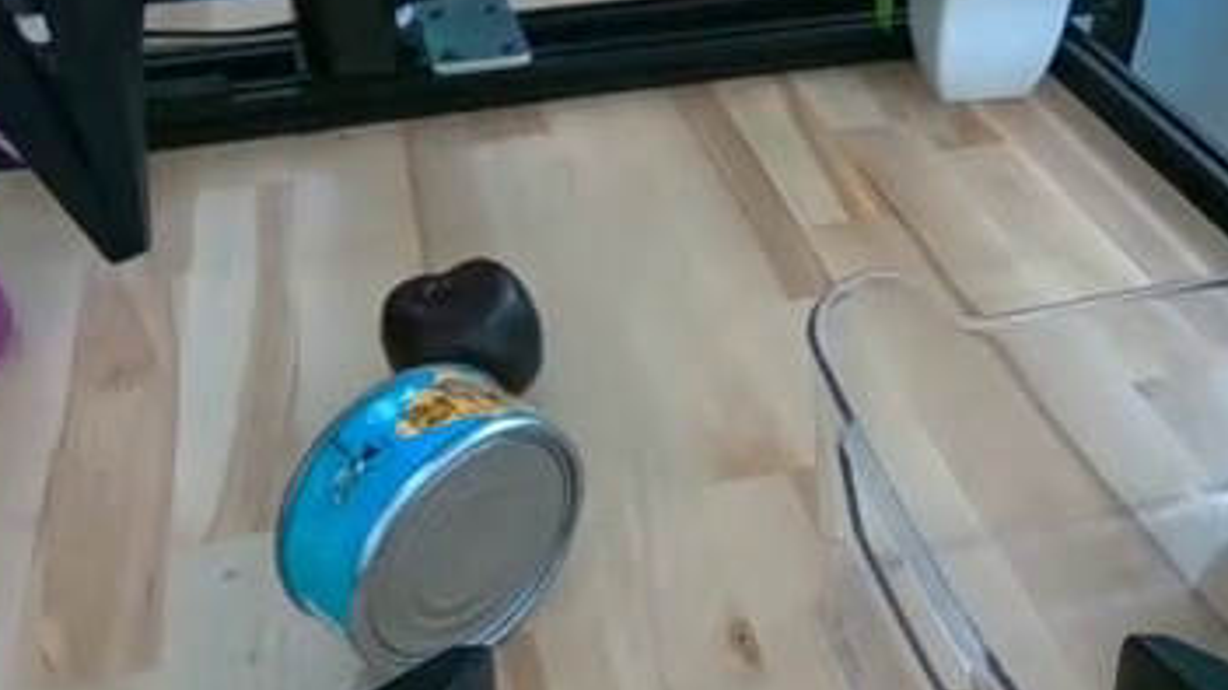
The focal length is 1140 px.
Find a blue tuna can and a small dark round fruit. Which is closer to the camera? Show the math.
Blue tuna can: at (432, 506), depth ≈ 29.0 cm
Small dark round fruit: at (463, 320), depth ≈ 38.6 cm
Comparison: 29.0 < 38.6
Answer: blue tuna can
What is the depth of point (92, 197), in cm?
22.6
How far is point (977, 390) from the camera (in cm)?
43.5
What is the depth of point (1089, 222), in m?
0.521
